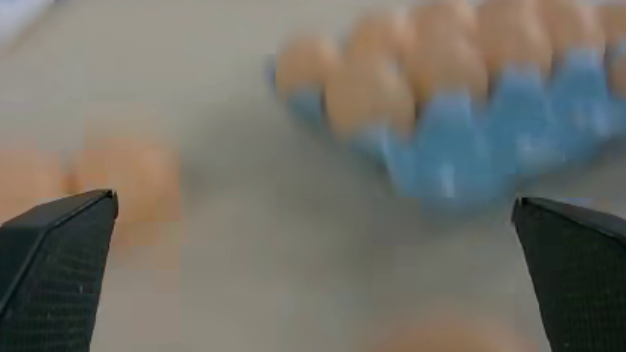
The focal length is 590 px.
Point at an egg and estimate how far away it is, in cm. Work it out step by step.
Pixel: (367, 95)
Edges: (324, 99), (410, 95)
Span in pixels = sqrt((410 - 324)^2 + (99 - 95)^2) = 86 px
Real span ≈ 3.7 cm
Distance from the camera = focal length * real span / span in pixels = 590 * 3.7 / 86 = 25.4 cm
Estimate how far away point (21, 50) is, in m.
0.406
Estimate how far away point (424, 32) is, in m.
0.295
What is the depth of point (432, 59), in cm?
26.8
